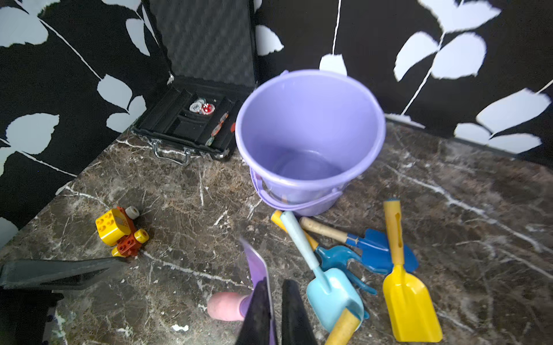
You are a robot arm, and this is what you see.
<question>How wide is the lavender bucket from the gripper's point of view? Give it in mm.</question>
<answer>232</answer>
